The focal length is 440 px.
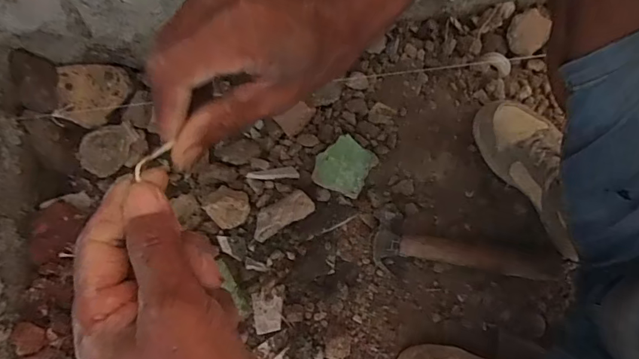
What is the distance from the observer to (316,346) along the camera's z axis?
59.6 centimetres

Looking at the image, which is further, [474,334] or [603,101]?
[474,334]

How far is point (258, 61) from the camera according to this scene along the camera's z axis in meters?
0.198

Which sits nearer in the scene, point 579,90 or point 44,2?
point 579,90

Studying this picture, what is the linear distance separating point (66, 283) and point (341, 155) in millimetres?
416

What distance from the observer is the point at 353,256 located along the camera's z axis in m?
0.635

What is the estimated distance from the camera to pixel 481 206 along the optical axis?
0.660m

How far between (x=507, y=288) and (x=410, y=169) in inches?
8.54

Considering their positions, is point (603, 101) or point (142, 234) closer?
point (142, 234)

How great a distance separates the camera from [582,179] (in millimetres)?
406

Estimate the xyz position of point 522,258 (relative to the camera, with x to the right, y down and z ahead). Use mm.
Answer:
(288, 112, 622)

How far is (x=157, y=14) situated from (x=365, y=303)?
1.555 ft

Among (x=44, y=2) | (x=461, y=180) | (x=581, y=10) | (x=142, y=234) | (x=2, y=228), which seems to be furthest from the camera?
(x=461, y=180)

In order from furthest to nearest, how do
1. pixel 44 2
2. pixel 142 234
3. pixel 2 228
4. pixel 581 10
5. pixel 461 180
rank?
pixel 461 180 → pixel 2 228 → pixel 44 2 → pixel 581 10 → pixel 142 234

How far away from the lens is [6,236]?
568 mm

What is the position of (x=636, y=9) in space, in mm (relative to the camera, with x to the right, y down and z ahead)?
(221, -118, 305)

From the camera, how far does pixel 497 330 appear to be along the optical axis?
61.1 cm

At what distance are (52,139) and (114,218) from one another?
1.781 feet

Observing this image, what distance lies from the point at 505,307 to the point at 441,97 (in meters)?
0.325

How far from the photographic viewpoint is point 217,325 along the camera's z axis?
0.182 m

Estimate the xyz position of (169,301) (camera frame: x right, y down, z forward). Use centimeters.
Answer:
(-6.1, 4.9, 17.6)

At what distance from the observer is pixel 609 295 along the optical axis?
0.418 metres

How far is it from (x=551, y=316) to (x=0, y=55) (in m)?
0.830
